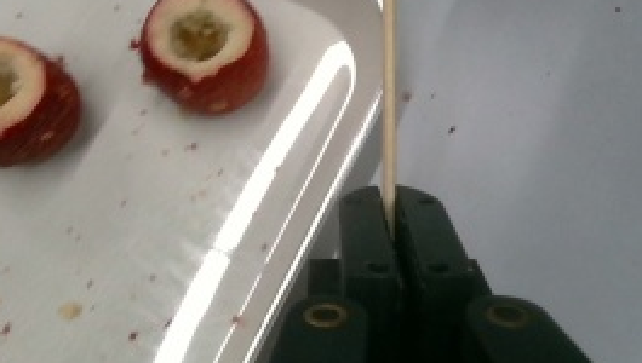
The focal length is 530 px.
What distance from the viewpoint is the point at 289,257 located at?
13.1 cm

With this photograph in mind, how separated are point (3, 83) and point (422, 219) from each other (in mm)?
107

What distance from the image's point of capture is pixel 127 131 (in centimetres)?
14.0

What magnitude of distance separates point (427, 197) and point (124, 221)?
8.0 centimetres

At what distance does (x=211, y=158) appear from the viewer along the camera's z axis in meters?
0.138

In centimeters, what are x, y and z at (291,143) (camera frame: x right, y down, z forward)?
(-0.8, -1.0, 13.8)

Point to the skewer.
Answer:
[388, 56]

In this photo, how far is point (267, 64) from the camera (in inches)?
5.18

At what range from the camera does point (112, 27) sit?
5.80 inches

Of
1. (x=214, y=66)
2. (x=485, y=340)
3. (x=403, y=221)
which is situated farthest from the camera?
(x=214, y=66)

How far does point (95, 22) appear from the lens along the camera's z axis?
5.82 inches

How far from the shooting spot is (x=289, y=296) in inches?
5.13

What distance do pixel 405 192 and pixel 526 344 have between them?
38 mm

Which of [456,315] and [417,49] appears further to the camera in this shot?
[417,49]

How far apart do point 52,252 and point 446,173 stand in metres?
0.103

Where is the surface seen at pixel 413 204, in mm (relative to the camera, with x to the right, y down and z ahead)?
(16, 4, 91)

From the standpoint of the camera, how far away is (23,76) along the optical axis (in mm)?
124

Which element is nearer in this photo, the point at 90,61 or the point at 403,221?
the point at 403,221
